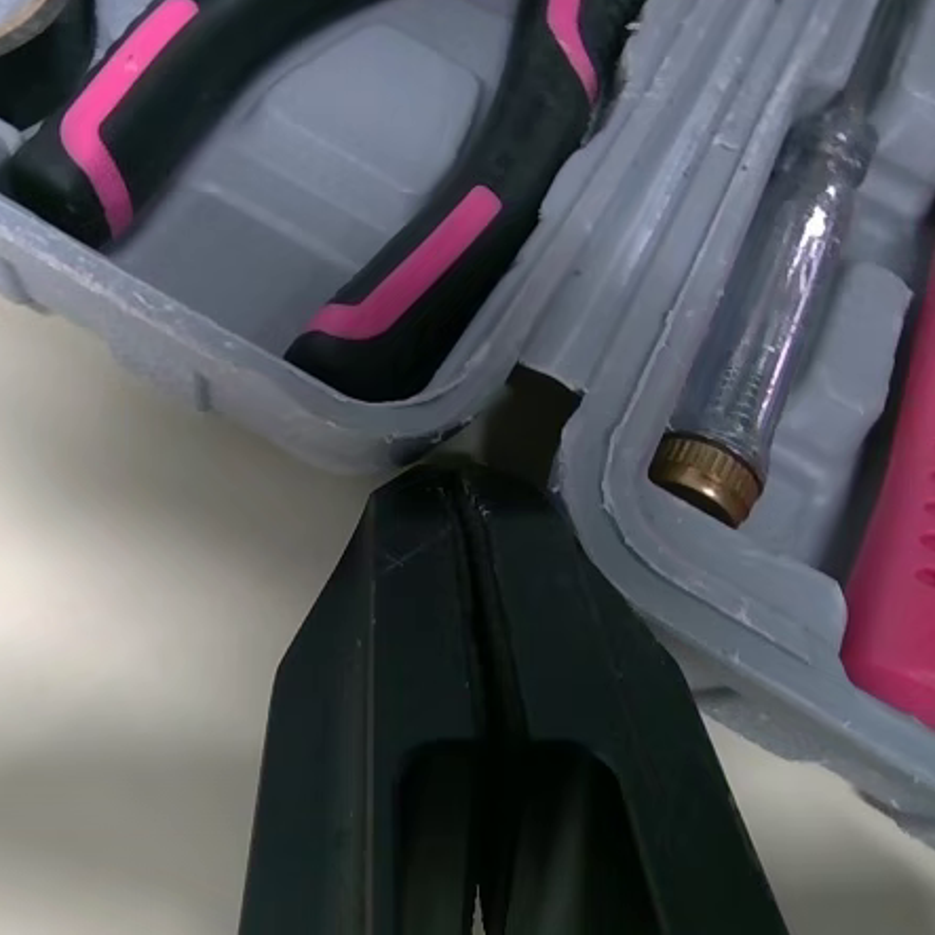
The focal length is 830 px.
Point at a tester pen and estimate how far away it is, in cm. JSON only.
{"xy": [771, 334], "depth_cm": 9.5}
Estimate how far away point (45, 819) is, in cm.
8.8
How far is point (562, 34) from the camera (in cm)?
10.7
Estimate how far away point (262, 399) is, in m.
0.08
